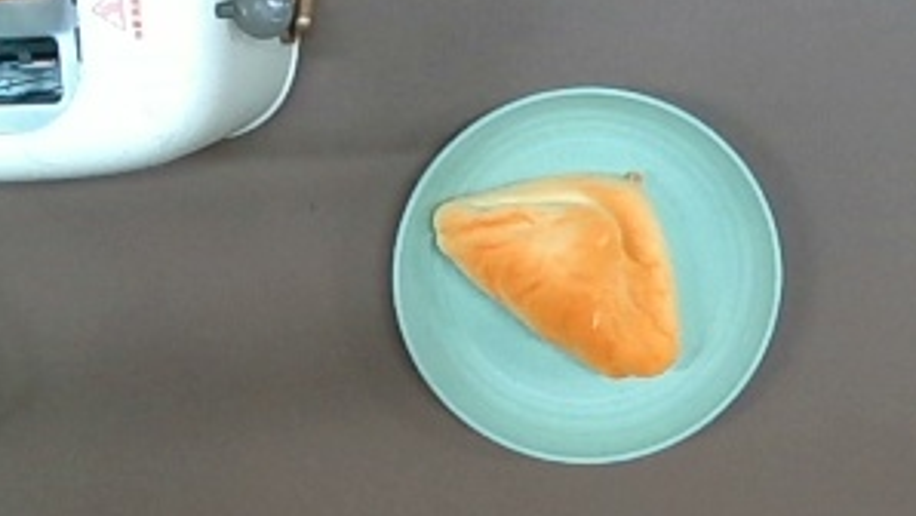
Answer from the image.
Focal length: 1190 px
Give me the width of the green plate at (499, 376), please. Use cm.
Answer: I'd say 20 cm.
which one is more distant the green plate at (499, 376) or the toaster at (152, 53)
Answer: The green plate is further away.
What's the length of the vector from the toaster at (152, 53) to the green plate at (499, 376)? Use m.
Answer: Estimated: 0.27 m.
